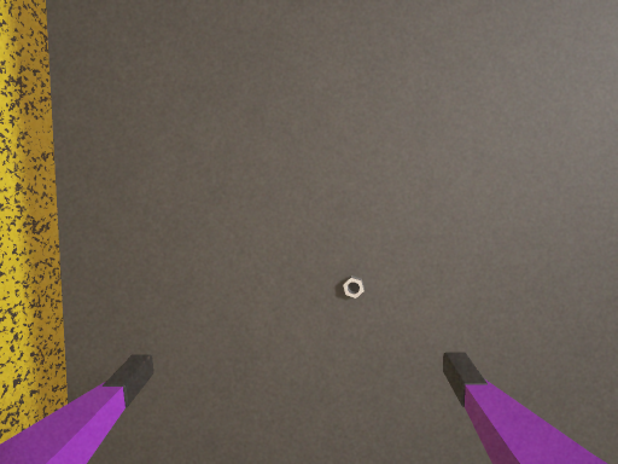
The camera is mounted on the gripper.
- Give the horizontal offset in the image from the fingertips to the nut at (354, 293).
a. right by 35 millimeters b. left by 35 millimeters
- a
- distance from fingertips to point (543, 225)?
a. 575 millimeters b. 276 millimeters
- b
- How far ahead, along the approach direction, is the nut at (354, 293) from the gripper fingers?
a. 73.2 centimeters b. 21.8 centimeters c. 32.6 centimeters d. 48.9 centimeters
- b
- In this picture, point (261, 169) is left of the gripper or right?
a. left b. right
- a
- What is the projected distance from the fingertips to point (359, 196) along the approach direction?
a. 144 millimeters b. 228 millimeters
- b
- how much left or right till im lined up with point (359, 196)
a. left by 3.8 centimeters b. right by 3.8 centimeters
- b
